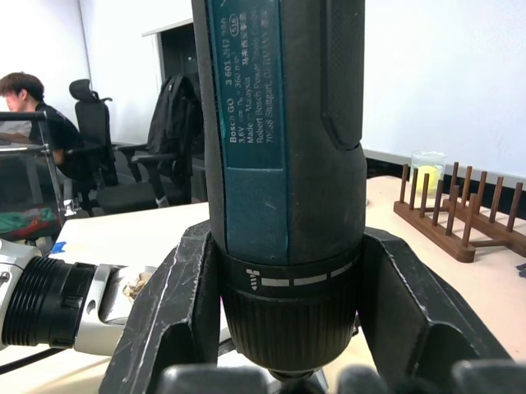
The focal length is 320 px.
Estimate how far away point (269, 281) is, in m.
0.07
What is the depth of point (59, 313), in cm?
20.3
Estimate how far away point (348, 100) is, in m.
0.07
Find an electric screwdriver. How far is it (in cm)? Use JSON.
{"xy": [280, 61], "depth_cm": 5.9}
